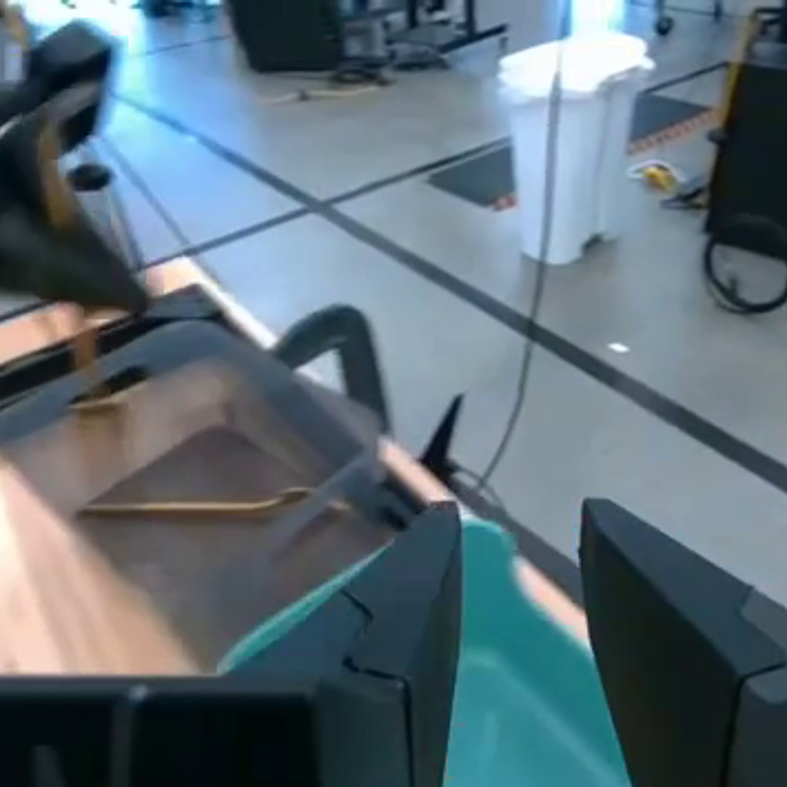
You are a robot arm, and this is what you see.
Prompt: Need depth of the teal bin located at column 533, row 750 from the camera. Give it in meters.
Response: 0.311 m.

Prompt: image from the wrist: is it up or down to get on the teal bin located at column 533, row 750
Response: Looks like down.

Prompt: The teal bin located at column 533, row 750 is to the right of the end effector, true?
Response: Yes

